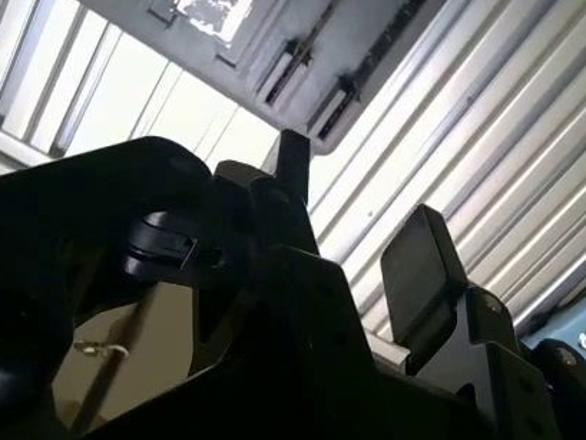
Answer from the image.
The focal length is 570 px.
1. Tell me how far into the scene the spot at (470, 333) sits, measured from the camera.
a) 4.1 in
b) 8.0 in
a)
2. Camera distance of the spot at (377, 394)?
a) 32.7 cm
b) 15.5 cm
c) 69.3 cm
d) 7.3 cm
d)
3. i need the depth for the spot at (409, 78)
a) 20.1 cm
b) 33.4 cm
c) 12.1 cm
b)
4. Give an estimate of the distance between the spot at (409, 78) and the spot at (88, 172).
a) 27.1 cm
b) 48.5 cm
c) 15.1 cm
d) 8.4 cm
a)
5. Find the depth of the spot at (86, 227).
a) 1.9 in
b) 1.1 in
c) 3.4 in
c)
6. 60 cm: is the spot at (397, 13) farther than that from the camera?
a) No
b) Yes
a)
